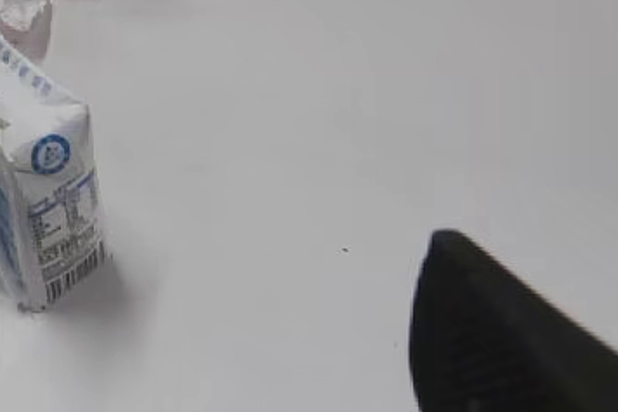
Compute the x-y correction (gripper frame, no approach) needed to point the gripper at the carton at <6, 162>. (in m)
Left: 0.060 meters, then down: 0.046 meters

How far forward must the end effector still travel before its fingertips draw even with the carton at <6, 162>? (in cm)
~13.8 centimeters

